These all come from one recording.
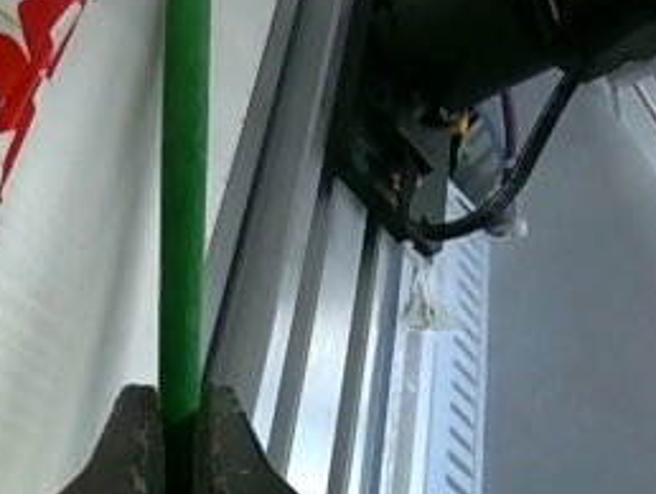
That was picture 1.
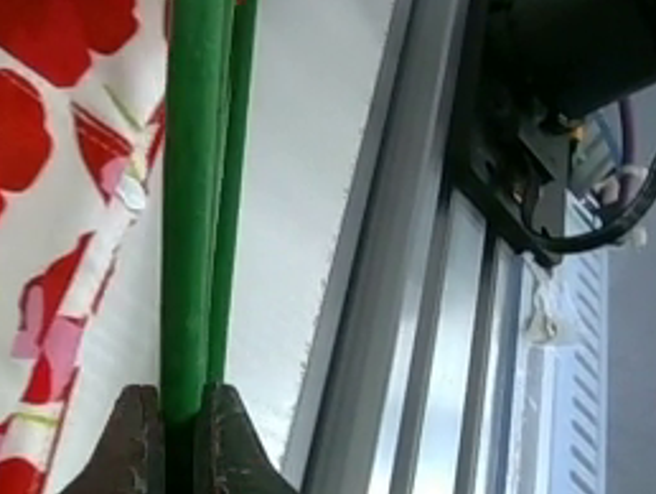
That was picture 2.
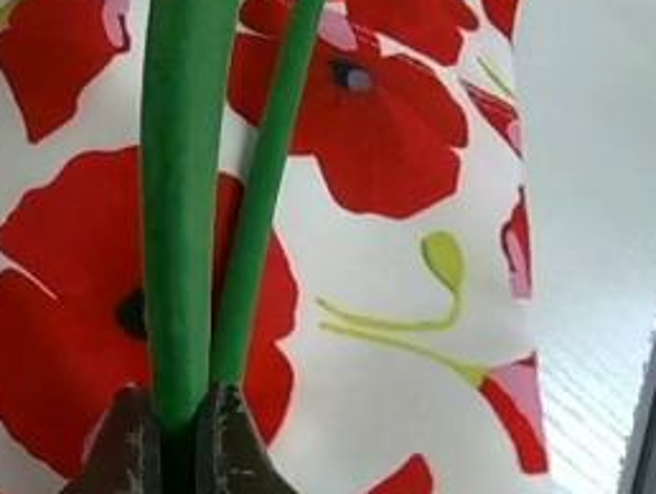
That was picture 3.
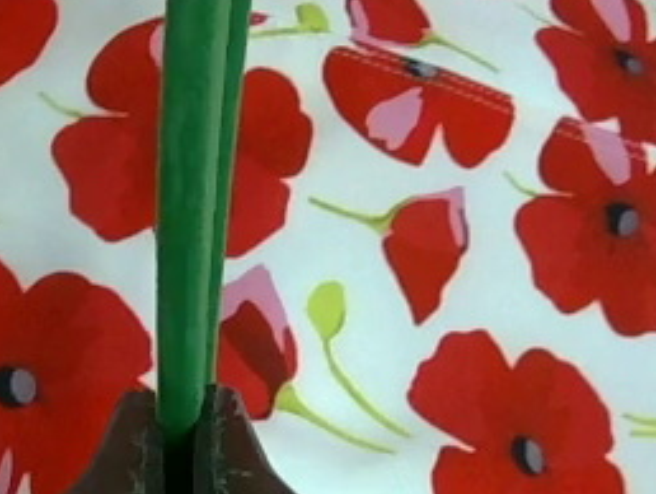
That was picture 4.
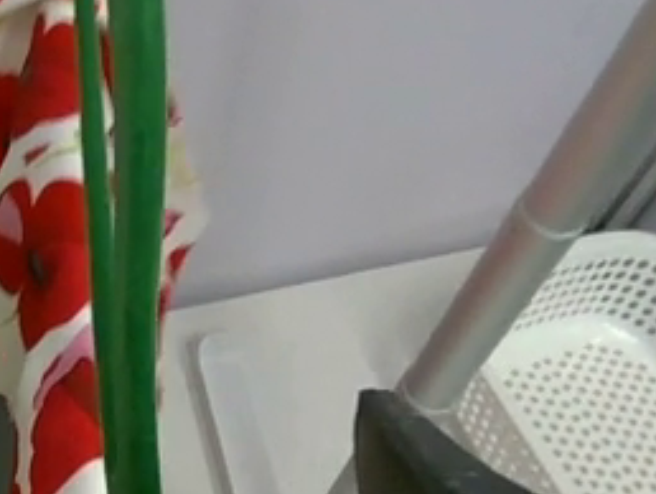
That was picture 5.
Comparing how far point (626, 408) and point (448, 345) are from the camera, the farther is point (626, 408).
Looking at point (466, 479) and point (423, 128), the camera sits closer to point (466, 479).
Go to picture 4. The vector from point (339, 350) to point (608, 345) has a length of 0.07 m.
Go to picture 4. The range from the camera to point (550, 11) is 0.28 m.
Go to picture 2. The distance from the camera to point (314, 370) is 0.27 m.
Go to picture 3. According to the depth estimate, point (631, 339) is 0.28 m from the camera.
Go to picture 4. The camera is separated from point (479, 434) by 0.23 m.
